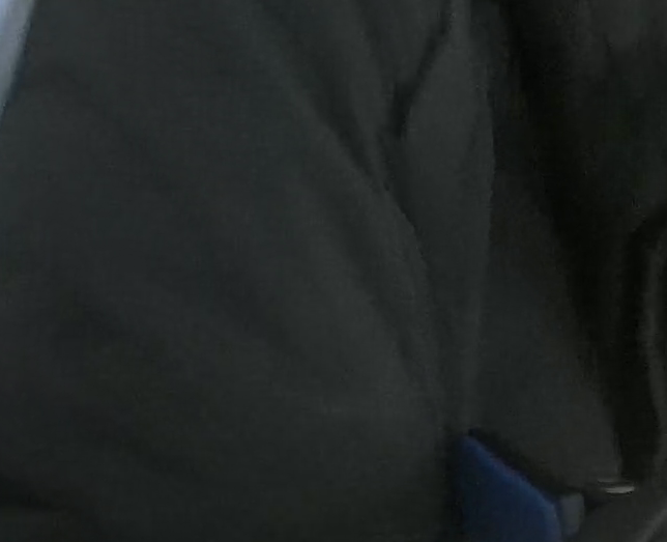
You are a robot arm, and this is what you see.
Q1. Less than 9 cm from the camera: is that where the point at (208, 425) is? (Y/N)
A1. N

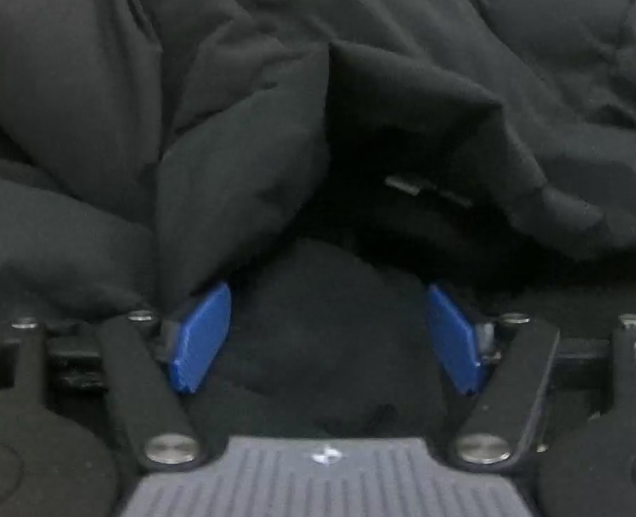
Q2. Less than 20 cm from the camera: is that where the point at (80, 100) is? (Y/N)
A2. Y

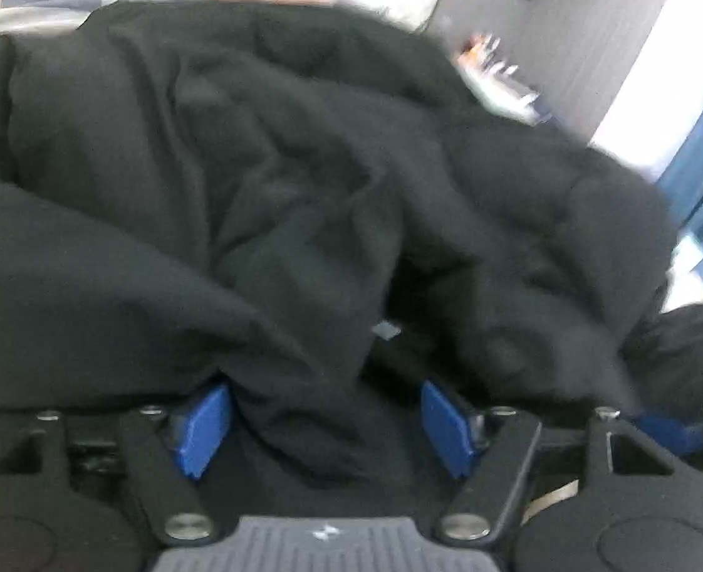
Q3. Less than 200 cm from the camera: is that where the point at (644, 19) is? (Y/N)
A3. Y

